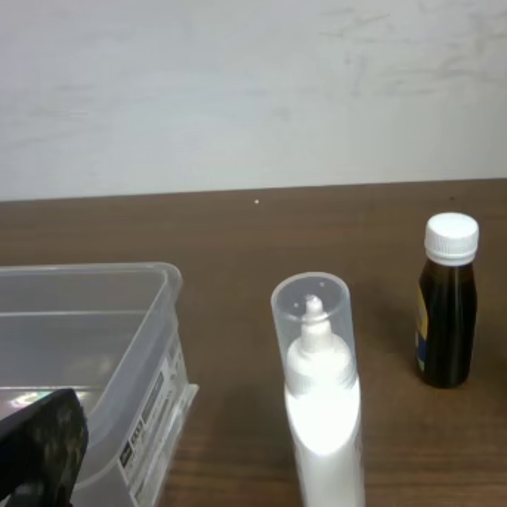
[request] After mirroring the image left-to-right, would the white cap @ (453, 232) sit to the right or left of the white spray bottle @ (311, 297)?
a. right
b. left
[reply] b.
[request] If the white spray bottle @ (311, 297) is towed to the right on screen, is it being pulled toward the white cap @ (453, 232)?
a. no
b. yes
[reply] b.
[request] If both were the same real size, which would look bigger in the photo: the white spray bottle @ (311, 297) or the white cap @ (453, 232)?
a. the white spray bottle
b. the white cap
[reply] a.
